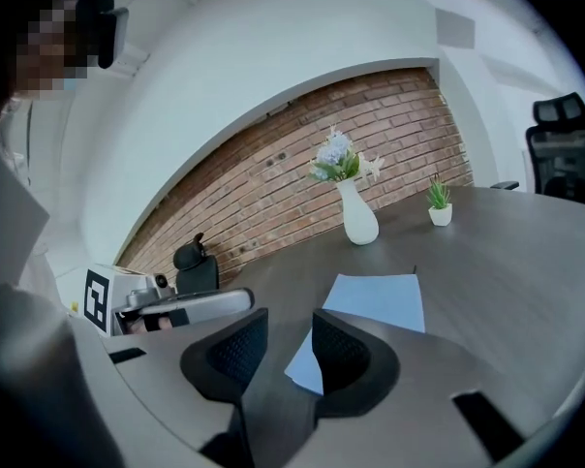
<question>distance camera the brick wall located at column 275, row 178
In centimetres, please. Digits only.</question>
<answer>70.5</answer>
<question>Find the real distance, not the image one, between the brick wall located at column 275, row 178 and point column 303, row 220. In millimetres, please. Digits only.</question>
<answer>253</answer>
